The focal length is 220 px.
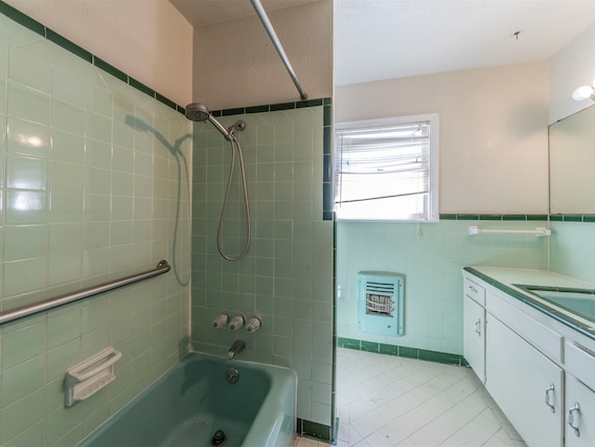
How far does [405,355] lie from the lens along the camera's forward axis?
6.90ft

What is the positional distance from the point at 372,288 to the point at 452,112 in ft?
5.62

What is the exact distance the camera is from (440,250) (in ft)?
6.70

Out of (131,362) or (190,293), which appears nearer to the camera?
(131,362)

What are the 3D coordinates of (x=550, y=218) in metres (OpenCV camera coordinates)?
(2.00, -0.04, 1.84)

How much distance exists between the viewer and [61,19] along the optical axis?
802mm

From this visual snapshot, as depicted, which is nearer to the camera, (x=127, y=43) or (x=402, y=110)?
(x=127, y=43)

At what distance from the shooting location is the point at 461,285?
1991 millimetres

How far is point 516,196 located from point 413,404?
1.81 m

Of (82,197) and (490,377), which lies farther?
(490,377)

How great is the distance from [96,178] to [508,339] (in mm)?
2307

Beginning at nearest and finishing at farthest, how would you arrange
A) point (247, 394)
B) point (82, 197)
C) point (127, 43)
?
point (82, 197) < point (127, 43) < point (247, 394)

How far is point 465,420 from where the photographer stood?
146 centimetres

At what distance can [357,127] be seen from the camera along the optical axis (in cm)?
224

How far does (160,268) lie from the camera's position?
3.93ft

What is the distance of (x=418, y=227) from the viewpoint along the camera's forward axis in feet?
6.83

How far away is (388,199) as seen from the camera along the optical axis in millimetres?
2205

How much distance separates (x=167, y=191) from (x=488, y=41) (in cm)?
246

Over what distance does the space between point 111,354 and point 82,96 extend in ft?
3.52

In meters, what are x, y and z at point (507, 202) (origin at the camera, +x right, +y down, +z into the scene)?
(1.74, -0.17, 1.92)

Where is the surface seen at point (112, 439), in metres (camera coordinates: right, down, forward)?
(-0.79, 0.92, 0.94)

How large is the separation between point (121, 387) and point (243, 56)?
192 cm

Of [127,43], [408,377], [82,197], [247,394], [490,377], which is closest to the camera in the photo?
[82,197]
